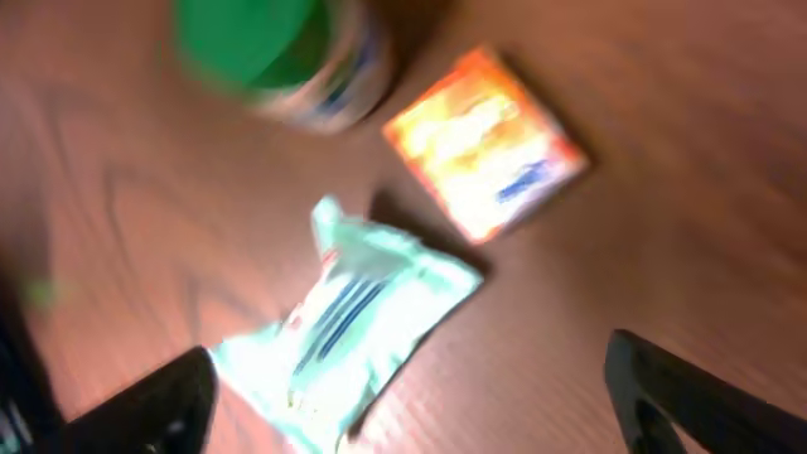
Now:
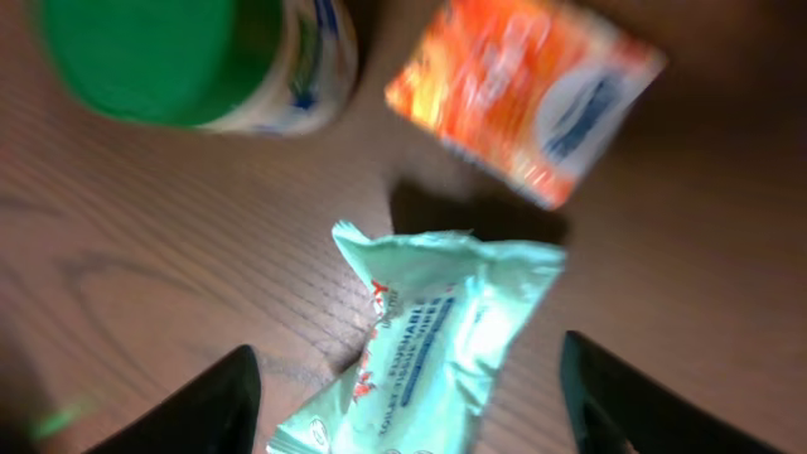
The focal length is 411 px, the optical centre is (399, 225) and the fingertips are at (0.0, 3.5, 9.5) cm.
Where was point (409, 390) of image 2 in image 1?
[328, 348]
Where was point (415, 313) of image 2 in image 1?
[352, 282]
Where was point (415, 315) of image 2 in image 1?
[351, 285]
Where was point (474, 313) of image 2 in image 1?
[399, 300]
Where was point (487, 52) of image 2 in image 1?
[471, 113]
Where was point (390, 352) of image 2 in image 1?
[321, 308]
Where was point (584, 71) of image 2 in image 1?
[531, 150]
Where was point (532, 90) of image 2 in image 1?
[492, 151]
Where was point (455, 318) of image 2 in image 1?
[383, 298]
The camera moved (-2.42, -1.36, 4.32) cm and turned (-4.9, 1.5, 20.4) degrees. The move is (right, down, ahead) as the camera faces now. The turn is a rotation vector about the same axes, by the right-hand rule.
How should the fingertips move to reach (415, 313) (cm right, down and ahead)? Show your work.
In image 1: (352, 282)
Lens distortion: small
Without the rotation = (352, 282) rotated by (4.9, -1.5, -20.4) degrees = (358, 262)
Disparity in x = 358 - 415 = -57 px
Pixels from centre = 358 - 399 = -41 px
Depth = (focal length · move right - pixels from centre · move ahead) / disparity = (411 · (-2.42) - (-41) · 4.32) / (-57) = (-994.62 - (-177.12)) / (-57) = -817.5 / (-57) = 14.3 cm
Right of the camera = (x - centre x) · depth / focal length = (415 - 399) · 14.3 / 411 = 0.6 cm
Down from the camera = (y - centre y) · depth / focal length = (313 - 225) · 14.3 / 411 = 3.1 cm
Offset = (right, down, depth) - fingertips = (0.6, 3.1, 14.3) - (0.0, 3.5, 9.5) = (0.6, -0.4, 4.8) cm
Between the fingers? no
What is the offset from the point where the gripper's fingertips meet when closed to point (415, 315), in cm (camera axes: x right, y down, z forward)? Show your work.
In image 1: (351, 285)
Lens distortion: small
Without the rotation = (351, 285) rotated by (4.9, -1.5, -20.4) degrees = (358, 265)
Disparity in x = 358 - 415 = -57 px
Pixels from centre = 358 - 399 = -41 px
Depth = (focal length · move right - pixels from centre · move ahead) / disparity = (411 · (-2.42) - (-41) · 4.32) / (-57) = (-994.62 - (-177.12)) / (-57) = -817.5 / (-57) = 14.3 cm
Right of the camera = (x - centre x) · depth / focal length = (415 - 399) · 14.3 / 411 = 0.6 cm
Down from the camera = (y - centre y) · depth / focal length = (315 - 225) · 14.3 / 411 = 3.1 cm
Offset = (right, down, depth) - fingertips = (0.6, 3.1, 14.3) - (0.0, 3.5, 9.5) = (0.6, -0.4, 4.8) cm
Between the fingers? no
